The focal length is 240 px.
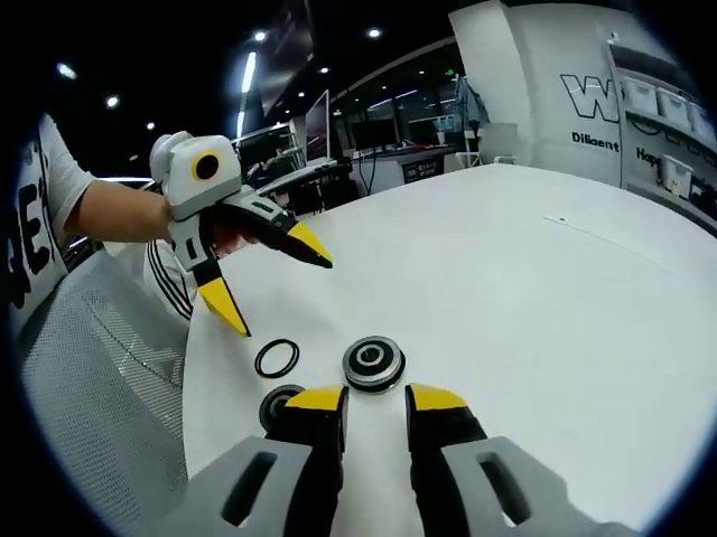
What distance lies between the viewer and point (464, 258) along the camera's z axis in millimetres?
270

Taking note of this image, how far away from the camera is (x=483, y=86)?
156.2cm

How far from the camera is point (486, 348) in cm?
15.7

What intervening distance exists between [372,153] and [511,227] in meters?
2.420

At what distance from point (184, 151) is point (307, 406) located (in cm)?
20.5

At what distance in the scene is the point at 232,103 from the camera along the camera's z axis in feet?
8.978

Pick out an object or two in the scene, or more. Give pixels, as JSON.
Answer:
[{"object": "shirt", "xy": [30, 242]}, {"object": "wall sign", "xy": [602, 140]}]

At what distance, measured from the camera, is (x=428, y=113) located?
2.997m

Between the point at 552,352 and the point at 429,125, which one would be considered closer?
the point at 552,352

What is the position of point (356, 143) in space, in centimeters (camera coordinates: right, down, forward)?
(-12.4, -146.1, 235.4)

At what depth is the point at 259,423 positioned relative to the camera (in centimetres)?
13.6

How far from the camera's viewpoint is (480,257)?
26.6 centimetres

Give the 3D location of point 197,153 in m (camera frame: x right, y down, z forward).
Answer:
(-0.140, -0.100, 0.139)

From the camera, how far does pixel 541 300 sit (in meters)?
0.180

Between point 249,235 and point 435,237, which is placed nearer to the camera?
point 249,235

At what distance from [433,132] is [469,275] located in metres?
2.844

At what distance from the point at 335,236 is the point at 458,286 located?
0.260 meters

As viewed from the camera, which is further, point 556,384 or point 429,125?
point 429,125
